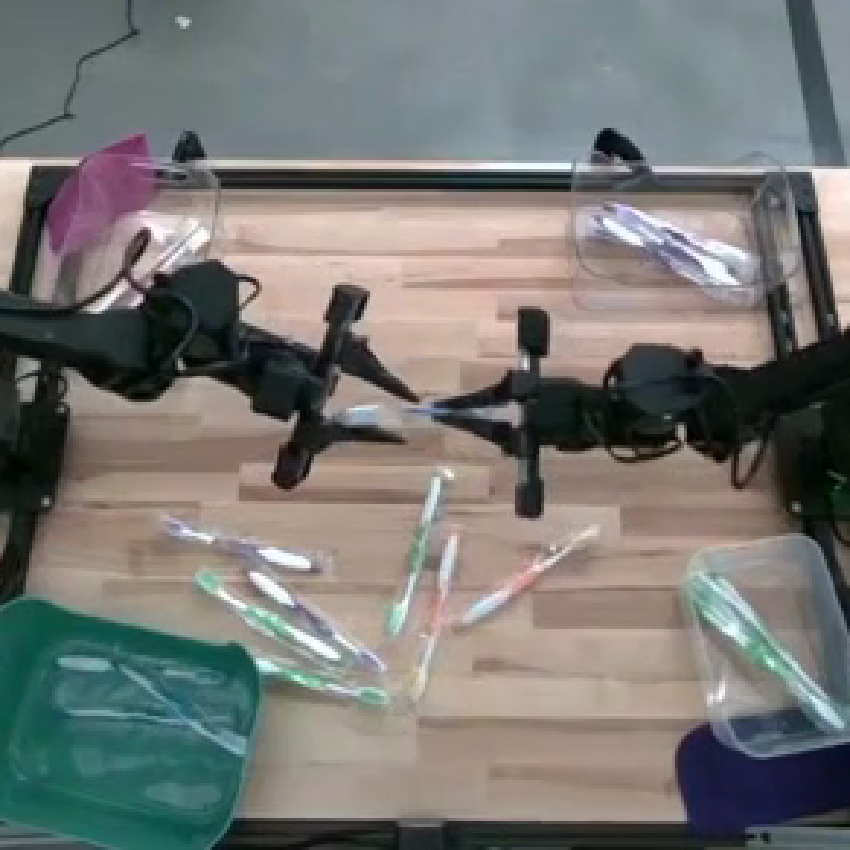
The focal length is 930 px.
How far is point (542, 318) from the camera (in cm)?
82.7
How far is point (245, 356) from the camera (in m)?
0.793
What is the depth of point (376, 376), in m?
0.786
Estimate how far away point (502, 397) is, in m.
0.820
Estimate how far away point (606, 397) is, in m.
0.815
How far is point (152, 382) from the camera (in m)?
0.789
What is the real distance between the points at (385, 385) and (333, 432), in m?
0.060
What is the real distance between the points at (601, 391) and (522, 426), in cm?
7.6
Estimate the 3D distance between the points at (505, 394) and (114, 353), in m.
0.336
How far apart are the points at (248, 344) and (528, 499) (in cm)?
27.3
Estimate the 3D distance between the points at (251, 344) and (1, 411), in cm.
29.1
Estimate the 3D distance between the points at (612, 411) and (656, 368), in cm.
7.8
